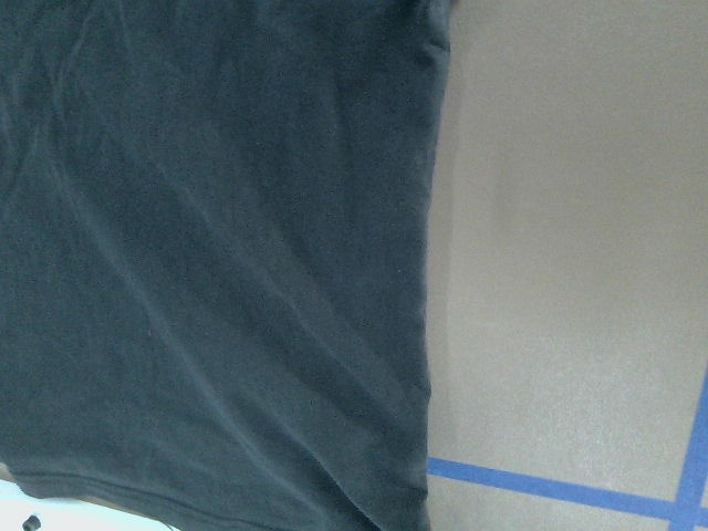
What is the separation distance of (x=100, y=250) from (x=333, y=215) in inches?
5.34

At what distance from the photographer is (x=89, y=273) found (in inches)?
11.10

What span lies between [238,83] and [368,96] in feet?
0.200

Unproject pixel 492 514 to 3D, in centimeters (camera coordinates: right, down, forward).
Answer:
(6.8, 12.4, 25.2)

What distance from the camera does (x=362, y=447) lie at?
0.251 meters

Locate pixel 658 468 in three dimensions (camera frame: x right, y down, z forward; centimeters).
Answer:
(13.3, 9.0, 22.4)

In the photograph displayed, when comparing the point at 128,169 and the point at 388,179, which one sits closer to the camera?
the point at 388,179

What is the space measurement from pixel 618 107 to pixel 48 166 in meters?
0.274

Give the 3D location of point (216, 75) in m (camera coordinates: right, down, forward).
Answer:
(-0.063, -0.085, 0.231)

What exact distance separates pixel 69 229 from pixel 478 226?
0.711ft

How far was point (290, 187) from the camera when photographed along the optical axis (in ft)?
0.770

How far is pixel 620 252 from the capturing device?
0.207 m

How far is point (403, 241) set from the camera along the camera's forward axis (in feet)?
0.742

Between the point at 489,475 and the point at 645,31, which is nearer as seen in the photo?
the point at 645,31

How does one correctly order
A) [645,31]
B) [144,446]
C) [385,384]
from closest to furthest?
[645,31]
[385,384]
[144,446]

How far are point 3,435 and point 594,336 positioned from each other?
13.91 inches

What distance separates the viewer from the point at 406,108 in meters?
0.212

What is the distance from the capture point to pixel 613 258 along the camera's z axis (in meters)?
0.208

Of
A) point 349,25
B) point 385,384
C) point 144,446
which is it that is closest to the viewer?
point 349,25

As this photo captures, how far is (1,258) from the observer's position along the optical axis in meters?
0.297

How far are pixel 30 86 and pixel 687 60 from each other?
295mm

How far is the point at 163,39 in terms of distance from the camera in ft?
0.765
